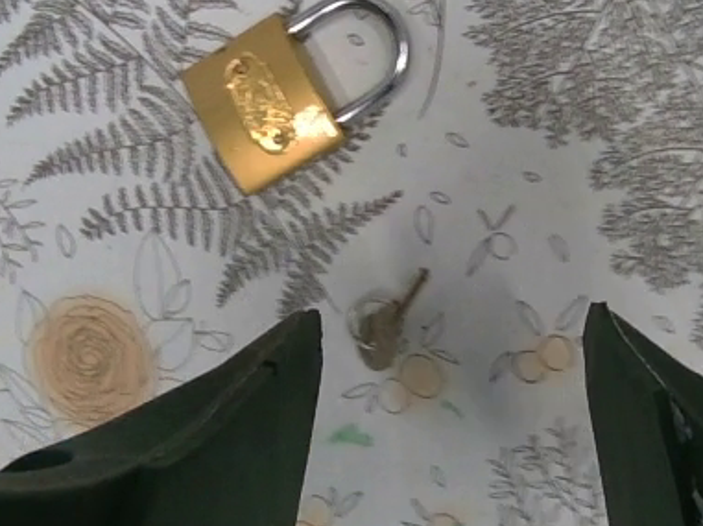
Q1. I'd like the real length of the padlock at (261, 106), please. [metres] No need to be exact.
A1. Around 0.06 m, longest side.

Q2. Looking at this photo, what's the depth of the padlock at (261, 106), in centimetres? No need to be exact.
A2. 18 cm, roughly.

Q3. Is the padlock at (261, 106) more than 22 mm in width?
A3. Yep

